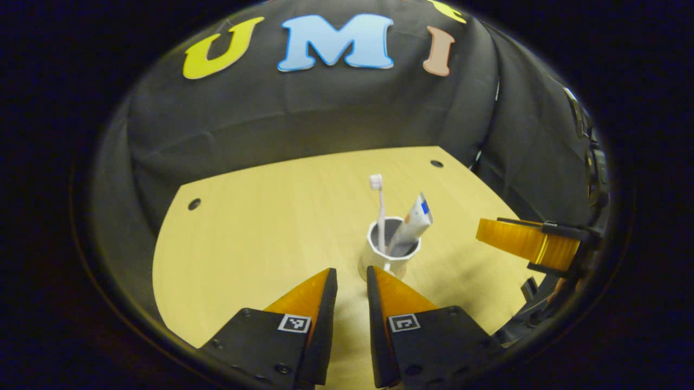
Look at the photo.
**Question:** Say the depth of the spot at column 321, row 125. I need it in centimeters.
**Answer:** ~50.5 cm

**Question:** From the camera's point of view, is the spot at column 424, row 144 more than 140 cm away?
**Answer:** no

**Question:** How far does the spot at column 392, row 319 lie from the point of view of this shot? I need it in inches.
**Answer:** ~2.4 in

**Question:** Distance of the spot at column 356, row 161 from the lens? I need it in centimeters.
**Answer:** ~56.1 cm

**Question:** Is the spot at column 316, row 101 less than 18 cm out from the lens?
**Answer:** no

